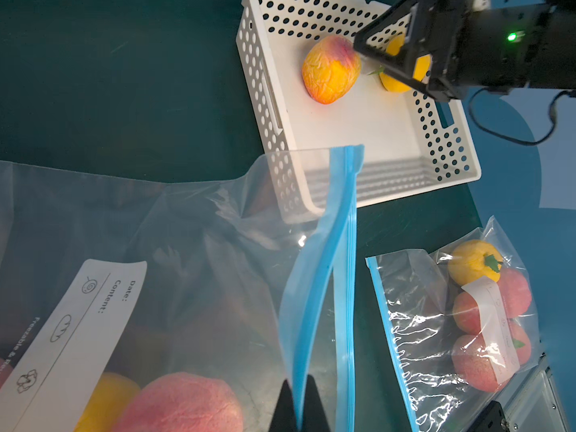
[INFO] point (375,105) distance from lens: 44.2 cm
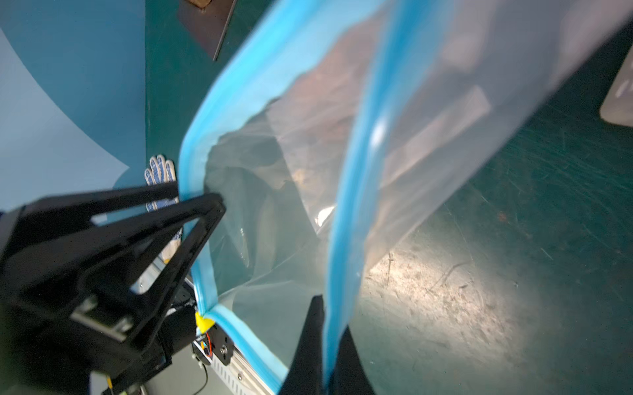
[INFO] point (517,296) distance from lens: 17.5 cm
